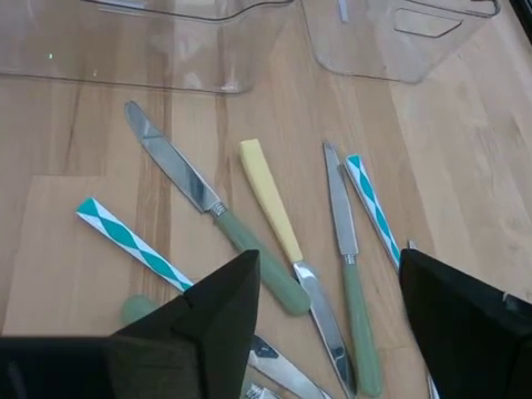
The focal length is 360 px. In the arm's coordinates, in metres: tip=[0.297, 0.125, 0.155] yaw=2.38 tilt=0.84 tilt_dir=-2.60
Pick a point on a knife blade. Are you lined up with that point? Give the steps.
Knife blade: pixel (171, 160)
Going straight down, the gripper lands at: (243, 324)
Gap right in the picture ≈ -0.066 m
Gap up in the picture ≈ 0.121 m
Picture right, in the arm's axes = (cos(yaw), sin(yaw)) = (cos(2.38), sin(2.38)) = (-0.724, 0.690)
Picture up, in the arm's axes = (-sin(yaw), cos(yaw)) = (-0.690, -0.724)
Move = gap right · picture right + gap up · picture up = -0.066 · (-0.724, 0.690) + 0.121 · (-0.690, -0.724) = (-0.036, -0.133) m
Goal = tip + move = (0.297, 0.125) + (-0.036, -0.133) = (0.261, -0.008) m
Length of the move = √((-0.036)² + (-0.133)²) = 0.138 m
Lined up (within 0.02 m)? 0.138 ≥ 0.02, so no
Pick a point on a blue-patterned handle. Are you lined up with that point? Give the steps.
Blue-patterned handle: pixel (355, 165)
Going straight down, the gripper lands at: (243, 324)
Gap right in the picture ≈ 0.093 m
Gap up in the picture ≈ 0.140 m
Picture right, in the arm's axes = (cos(yaw), sin(yaw)) = (cos(2.38), sin(2.38)) = (-0.724, 0.690)
Picture up, in the arm's axes = (-sin(yaw), cos(yaw)) = (-0.690, -0.724)
Move = gap right · picture right + gap up · picture up = 0.093 · (-0.724, 0.690) + 0.140 · (-0.690, -0.724) = (-0.164, -0.037) m
Goal = tip + move = (0.297, 0.125) + (-0.164, -0.037) = (0.133, 0.088) m
Length of the move = √((-0.164)² + (-0.037)²) = 0.168 m
Lined up (within 0.02 m)? 0.168 ≥ 0.02, so no
